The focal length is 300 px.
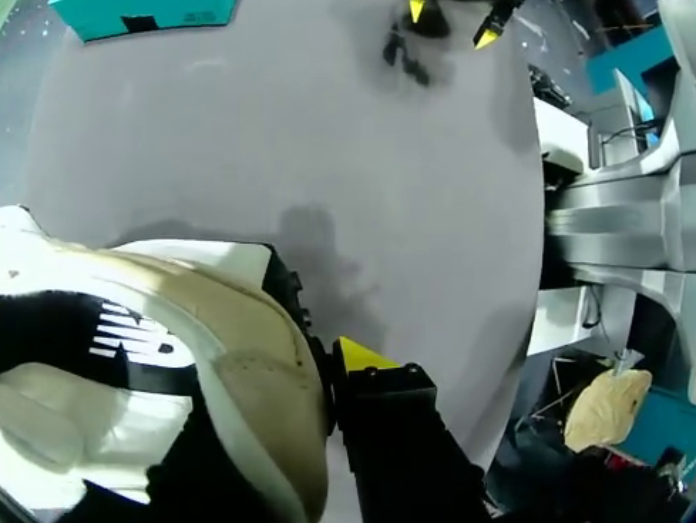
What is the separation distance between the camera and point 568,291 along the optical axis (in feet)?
2.743

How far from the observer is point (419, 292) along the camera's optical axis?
0.449 meters

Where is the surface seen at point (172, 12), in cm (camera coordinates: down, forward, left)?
(-36.7, 27.4, 25.8)

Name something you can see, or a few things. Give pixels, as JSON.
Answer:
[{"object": "shoe", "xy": [140, 375]}]

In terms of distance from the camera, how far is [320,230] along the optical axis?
0.407 m

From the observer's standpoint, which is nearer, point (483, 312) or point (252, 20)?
point (252, 20)

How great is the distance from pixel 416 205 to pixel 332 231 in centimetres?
13.3

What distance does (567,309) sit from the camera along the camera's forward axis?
0.842 m

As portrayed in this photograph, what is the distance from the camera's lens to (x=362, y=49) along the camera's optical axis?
395mm

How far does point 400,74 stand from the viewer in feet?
1.358

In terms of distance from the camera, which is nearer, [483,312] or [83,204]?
[83,204]

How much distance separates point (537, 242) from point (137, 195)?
687 mm

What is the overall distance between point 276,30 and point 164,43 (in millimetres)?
188

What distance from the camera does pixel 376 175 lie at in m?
0.418

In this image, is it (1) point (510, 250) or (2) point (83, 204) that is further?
(1) point (510, 250)

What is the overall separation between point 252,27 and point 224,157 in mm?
226

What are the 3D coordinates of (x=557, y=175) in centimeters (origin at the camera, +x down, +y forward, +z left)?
(-28.1, 86.7, -76.6)

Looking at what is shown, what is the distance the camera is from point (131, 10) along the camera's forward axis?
238 mm
